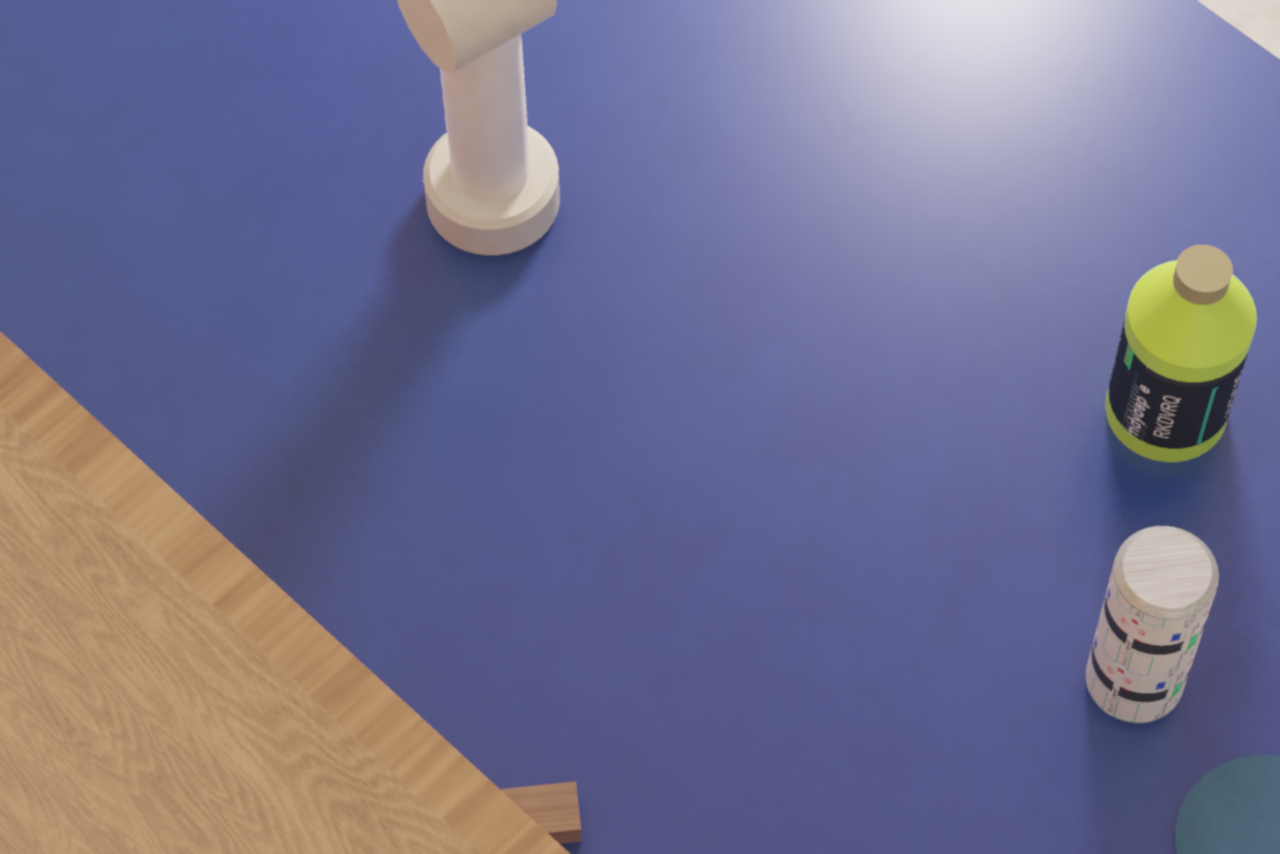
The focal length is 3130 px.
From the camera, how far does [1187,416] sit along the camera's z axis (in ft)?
5.682

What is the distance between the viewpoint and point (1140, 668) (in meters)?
1.634

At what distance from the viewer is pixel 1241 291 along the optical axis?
169.8cm

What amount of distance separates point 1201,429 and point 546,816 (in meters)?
0.427

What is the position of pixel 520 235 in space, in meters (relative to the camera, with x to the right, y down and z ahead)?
(-0.070, -0.112, 1.835)

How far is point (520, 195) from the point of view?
1.829 meters

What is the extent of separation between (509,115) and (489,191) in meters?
0.069

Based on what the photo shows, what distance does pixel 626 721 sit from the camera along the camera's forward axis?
1699mm

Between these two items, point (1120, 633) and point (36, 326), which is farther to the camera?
point (36, 326)

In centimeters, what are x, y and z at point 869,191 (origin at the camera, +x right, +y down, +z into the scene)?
(13.7, -14.1, 187.1)

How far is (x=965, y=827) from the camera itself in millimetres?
1666

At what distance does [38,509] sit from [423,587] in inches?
22.94

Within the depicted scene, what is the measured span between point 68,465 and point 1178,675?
0.747m

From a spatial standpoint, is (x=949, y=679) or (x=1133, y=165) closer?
(x=949, y=679)

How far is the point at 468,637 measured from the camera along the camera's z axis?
172.5cm

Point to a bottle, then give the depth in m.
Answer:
(1180,356), 1.686 m

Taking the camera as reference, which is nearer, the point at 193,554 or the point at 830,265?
the point at 193,554

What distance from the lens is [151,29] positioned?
1.936 meters
